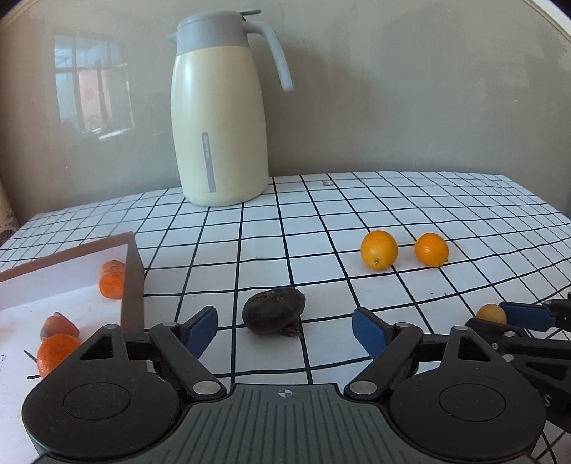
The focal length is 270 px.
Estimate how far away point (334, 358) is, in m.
0.159
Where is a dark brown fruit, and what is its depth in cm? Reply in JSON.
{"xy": [272, 308], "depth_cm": 16.7}
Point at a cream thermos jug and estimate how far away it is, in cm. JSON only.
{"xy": [219, 125], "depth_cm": 29.5}
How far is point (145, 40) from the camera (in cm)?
31.1
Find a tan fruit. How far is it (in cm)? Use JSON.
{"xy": [492, 313], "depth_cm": 14.4}
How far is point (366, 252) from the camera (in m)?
0.222
